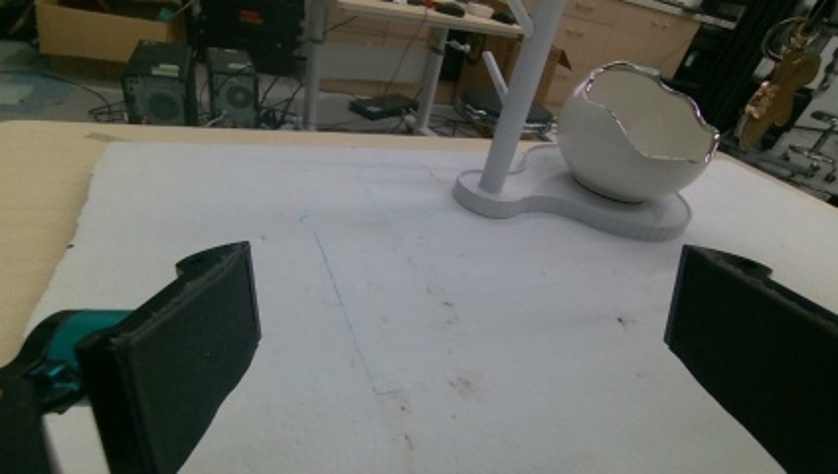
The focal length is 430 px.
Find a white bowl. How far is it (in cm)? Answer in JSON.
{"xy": [621, 166], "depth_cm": 35.8}
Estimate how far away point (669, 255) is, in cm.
35.8
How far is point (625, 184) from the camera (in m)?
0.370
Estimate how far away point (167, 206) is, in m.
0.274
